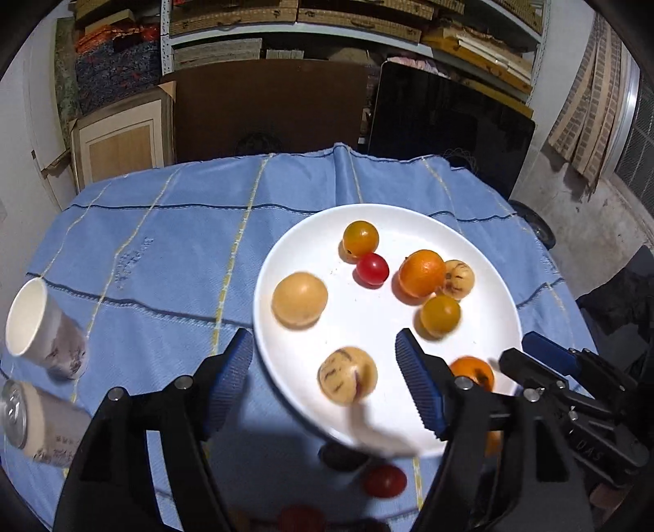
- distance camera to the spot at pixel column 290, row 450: 6 in
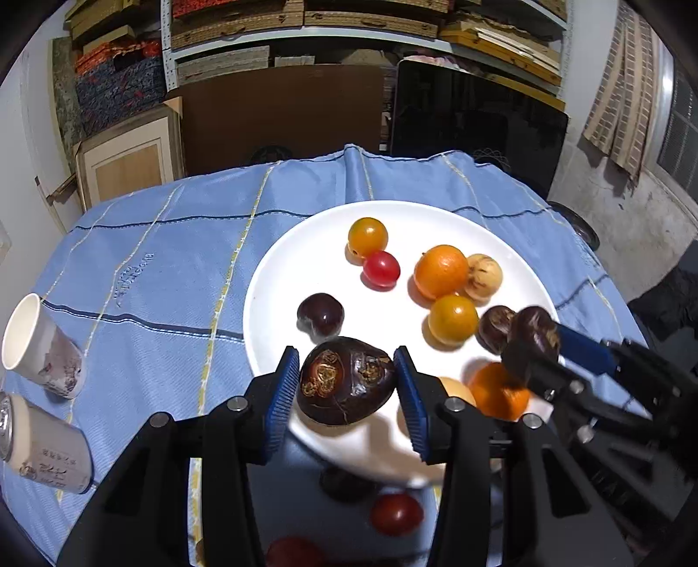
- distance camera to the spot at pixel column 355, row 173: 14 in
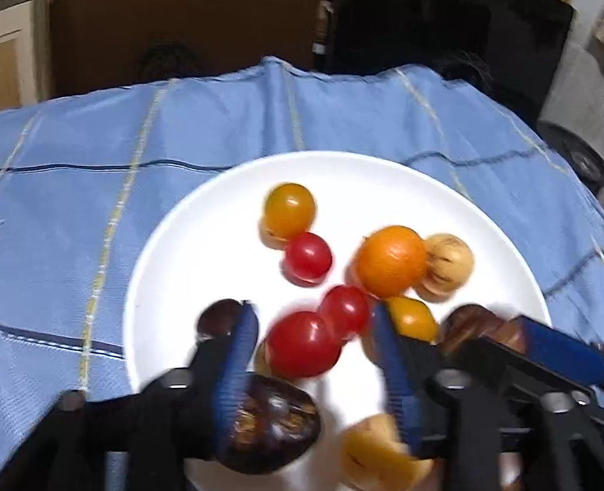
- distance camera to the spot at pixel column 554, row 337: 5 in
